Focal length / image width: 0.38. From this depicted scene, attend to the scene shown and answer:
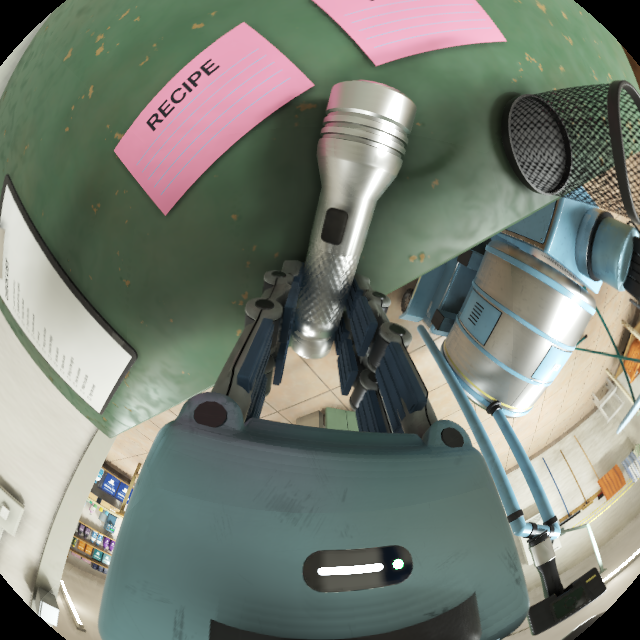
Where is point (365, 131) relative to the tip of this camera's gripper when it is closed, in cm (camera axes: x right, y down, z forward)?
(1.9, -7.7, -6.7)

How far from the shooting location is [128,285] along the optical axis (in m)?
0.162

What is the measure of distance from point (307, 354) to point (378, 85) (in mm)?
156

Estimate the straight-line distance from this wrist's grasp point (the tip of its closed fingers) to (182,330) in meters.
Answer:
0.122

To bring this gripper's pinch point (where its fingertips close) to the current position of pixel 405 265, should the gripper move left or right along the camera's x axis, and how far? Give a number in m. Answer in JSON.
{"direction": "right", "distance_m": 0.058}

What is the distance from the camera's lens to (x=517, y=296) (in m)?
0.485

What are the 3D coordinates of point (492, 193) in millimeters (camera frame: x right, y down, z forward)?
(122, -89, 128)

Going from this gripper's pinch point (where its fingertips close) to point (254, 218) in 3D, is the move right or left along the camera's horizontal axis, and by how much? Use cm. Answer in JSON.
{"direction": "left", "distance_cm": 4.1}

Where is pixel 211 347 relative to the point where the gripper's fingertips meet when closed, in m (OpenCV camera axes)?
(-0.092, 0.027, 0.045)

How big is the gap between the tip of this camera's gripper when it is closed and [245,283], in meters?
0.059

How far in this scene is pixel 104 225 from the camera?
134mm

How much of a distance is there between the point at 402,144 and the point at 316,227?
0.062 metres

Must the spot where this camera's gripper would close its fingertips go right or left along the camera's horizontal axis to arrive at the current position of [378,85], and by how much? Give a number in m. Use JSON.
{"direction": "right", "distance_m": 0.025}

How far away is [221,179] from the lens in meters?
0.128

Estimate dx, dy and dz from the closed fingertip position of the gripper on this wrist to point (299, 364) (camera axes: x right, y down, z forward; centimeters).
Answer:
(-11.2, 24.6, 117.8)

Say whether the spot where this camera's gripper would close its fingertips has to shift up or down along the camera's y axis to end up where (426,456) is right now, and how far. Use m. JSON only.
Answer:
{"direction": "down", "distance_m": 0.035}

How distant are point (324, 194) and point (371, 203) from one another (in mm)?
24

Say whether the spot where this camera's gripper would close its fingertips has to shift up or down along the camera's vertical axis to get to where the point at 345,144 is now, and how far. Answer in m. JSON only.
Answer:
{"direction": "up", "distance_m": 0.072}

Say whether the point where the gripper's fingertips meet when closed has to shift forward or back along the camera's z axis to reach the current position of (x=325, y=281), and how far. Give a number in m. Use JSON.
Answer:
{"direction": "back", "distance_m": 0.018}

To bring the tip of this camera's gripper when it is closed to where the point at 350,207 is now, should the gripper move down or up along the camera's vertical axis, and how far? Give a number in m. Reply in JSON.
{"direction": "up", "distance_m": 0.050}
